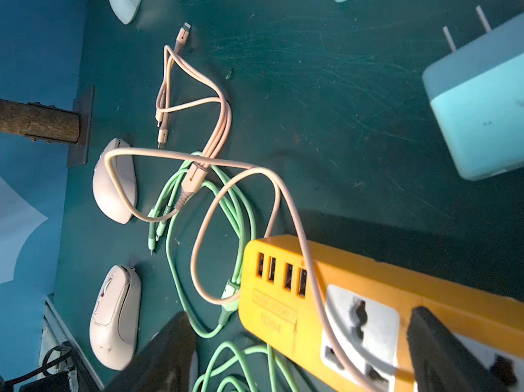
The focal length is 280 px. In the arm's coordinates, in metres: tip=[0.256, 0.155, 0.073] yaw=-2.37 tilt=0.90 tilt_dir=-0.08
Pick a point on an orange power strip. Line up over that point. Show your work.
Orange power strip: at (496, 321)
Spot straight below the gripper: (350, 306)
Error right in the picture ≈ 0.054 m
Error up in the picture ≈ 0.005 m, ignoring height (the point only appears below the landing spot because of the viewpoint)
Picture right, in the arm's axes = (cos(yaw), sin(yaw)) = (cos(-2.37), sin(-2.37)) = (-0.717, -0.697)
Picture up, in the arm's axes = (-sin(yaw), cos(yaw)) = (0.697, -0.717)
Move = error right · picture right + error up · picture up = 0.054 · (-0.717, -0.697) + 0.005 · (0.697, -0.717) = (-0.035, -0.041) m
Goal = tip + move = (0.256, 0.155) + (-0.035, -0.041) = (0.221, 0.114) m
Distance to move = √((-0.035)² + (-0.041)²) = 0.054 m
Lined up to begin with (within 0.02 m)? 0.054 ≥ 0.02, so no
